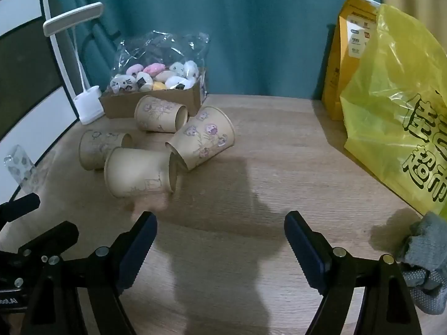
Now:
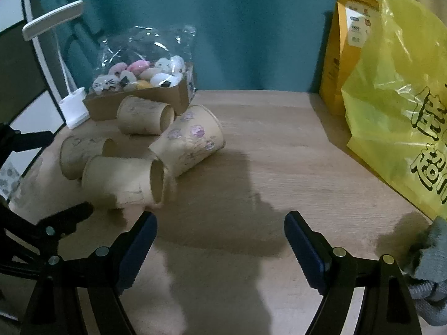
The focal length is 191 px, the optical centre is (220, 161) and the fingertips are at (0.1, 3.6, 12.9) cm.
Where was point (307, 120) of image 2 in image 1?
[309, 124]
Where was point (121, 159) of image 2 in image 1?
[142, 151]
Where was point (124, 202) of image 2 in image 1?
[142, 189]
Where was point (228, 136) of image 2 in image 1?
[236, 136]
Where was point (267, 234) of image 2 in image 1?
[270, 222]
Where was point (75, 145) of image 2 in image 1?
[95, 137]
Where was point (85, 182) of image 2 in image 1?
[106, 171]
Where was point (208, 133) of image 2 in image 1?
[220, 131]
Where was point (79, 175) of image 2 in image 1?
[95, 166]
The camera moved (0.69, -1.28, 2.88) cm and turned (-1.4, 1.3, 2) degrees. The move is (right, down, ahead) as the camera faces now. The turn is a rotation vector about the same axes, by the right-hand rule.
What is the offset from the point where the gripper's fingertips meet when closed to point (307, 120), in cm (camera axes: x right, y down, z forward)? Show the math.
In image 1: (309, 124)
Lens distortion: too large to triangulate
Depth ≈ 30.4 cm
Right of the camera ≈ 15.4 cm
Down from the camera ≈ -7.2 cm
From the fingertips = (right, down, depth) − fingertips = (15.4, -7.2, 30.4) − (0.1, 3.6, 12.9) = (15.3, -10.8, 17.5) cm
Would closing now pinch that exact spot? no
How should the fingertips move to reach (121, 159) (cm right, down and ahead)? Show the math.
In image 1: (142, 151)
Lens distortion: too large to triangulate
Depth ≈ 19.8 cm
Right of the camera ≈ -11.4 cm
Down from the camera ≈ -0.3 cm
From the fingertips = (right, down, depth) − fingertips = (-11.4, -0.3, 19.8) − (0.1, 3.6, 12.9) = (-11.5, -3.9, 6.9) cm
Would closing now pinch that exact spot? no
